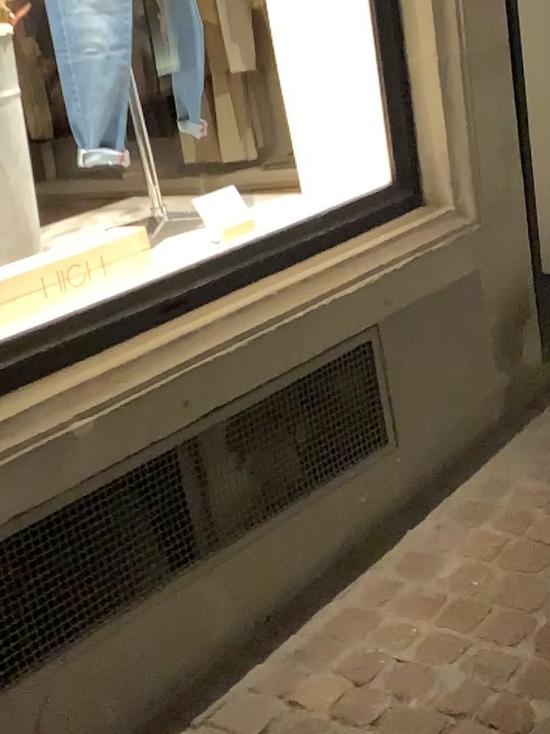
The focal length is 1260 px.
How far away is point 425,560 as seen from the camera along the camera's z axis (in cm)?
263

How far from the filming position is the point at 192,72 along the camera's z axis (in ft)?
10.1

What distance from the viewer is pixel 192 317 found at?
2442mm

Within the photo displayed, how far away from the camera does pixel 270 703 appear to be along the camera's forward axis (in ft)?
7.49

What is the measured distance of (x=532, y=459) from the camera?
292cm

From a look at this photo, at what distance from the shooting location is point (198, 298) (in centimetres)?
250

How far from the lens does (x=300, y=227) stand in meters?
2.83

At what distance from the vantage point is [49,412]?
2.15 metres

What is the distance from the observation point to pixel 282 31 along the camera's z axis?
3.17 metres

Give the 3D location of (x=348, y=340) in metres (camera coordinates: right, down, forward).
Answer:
(0.15, -0.06, 2.68)

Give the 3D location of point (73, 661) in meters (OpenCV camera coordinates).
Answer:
(-0.35, 0.51, 2.19)
